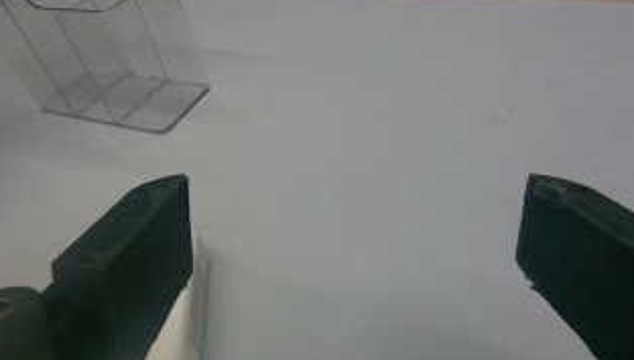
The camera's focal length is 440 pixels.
please estimate depth for the point at (297, 98)
Roughly is fine. Don't use digits.
Thirty centimetres.
please estimate depth for the point at (165, 342)
Roughly is fine. Don't use digits.
Sixteen centimetres.
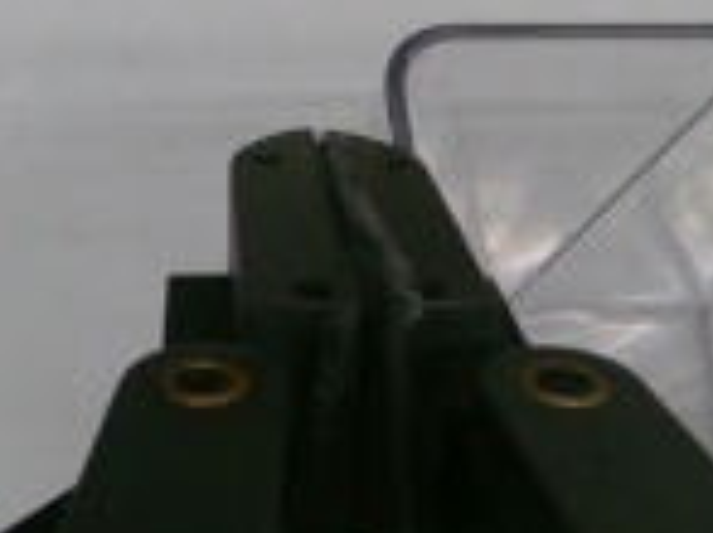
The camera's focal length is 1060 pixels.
please estimate depth for the point at (424, 453)
Roughly is fine. Don't use digits.
Nine centimetres.
please estimate depth for the point at (662, 152)
Roughly is fine. Don't use digits.
Twenty-two centimetres.
